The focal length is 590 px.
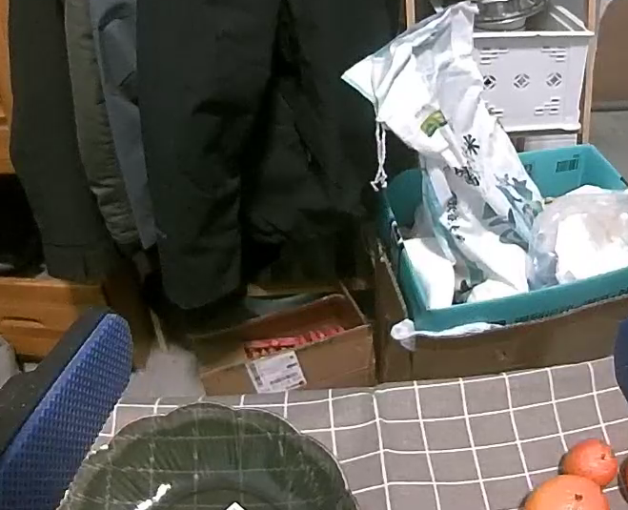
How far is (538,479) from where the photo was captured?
0.447 metres

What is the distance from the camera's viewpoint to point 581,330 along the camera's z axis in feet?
2.279

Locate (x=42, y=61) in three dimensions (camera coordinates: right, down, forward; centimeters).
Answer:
(-32.3, -21.0, 60.6)

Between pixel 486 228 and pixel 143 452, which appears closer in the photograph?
pixel 143 452

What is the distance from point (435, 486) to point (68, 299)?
701 mm

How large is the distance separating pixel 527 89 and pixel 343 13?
1.136 feet

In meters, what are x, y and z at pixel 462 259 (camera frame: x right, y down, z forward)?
(0.186, 0.009, 0.722)

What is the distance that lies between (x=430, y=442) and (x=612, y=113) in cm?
160.6

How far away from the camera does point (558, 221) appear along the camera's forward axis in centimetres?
68.8

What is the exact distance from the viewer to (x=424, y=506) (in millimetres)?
432

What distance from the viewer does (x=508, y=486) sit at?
0.446m

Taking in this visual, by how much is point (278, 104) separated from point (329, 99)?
8.6cm

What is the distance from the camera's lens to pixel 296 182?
29.96 inches

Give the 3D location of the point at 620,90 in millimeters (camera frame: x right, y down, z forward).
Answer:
(1005, -511, 1673)

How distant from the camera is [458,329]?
25.68 inches

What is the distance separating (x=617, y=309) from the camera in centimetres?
68.4

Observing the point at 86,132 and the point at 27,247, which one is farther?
the point at 27,247

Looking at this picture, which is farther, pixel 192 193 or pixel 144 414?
pixel 192 193

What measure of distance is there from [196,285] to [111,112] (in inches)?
8.97

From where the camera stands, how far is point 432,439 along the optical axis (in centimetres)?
48.2

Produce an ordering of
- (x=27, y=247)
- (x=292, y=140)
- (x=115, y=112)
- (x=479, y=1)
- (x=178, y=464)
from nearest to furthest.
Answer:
(x=178, y=464), (x=115, y=112), (x=292, y=140), (x=479, y=1), (x=27, y=247)

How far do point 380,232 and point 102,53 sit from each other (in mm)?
420

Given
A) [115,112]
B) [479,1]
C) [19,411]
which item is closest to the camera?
[19,411]
